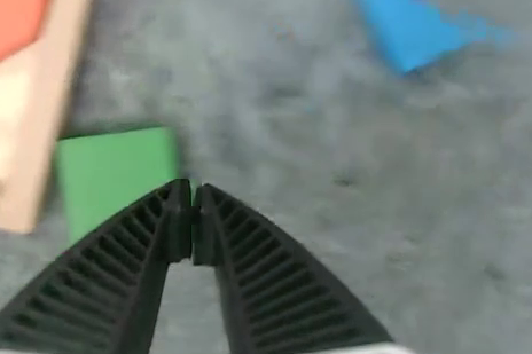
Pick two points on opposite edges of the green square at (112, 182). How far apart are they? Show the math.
Physical span ≈ 3.8 cm
Edge pixels: (62, 192), (177, 171)
Apparent span = √((177 − 62)² + (192 − 171)²) = 117 px
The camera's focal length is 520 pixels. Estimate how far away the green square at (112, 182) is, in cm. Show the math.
Distance = focal length × physical span / apparent span = 520 × 3.8 / 117 = 16.9 cm
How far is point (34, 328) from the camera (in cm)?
8.3
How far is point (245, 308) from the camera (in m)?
0.089
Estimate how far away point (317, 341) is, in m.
0.081
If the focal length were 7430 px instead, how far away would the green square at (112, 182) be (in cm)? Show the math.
Distance = focal length × physical span / apparent span = 7430 × 3.8 / 117 = 241.3 cm
